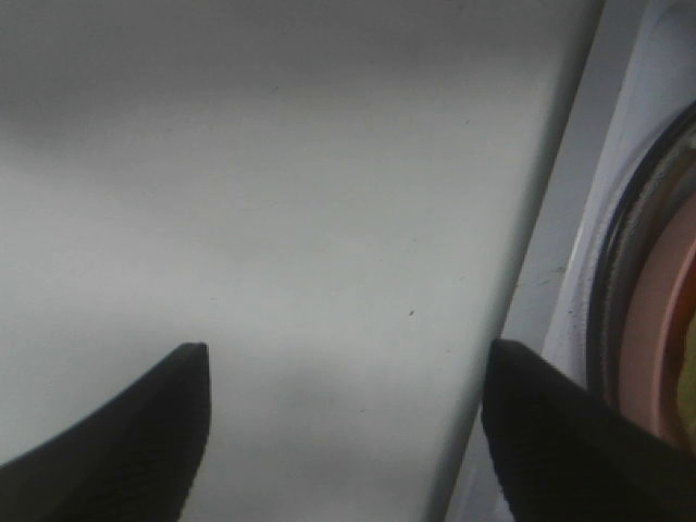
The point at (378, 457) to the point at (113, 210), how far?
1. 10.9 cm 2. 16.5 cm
2
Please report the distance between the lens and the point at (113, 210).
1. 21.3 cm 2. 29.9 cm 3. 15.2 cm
1
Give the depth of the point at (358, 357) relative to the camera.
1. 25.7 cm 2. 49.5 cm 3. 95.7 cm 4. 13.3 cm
1
